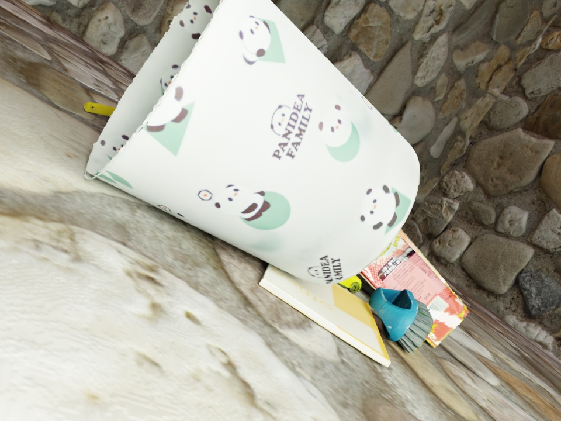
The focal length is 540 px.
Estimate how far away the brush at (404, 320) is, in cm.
66.5
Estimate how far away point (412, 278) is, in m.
0.763
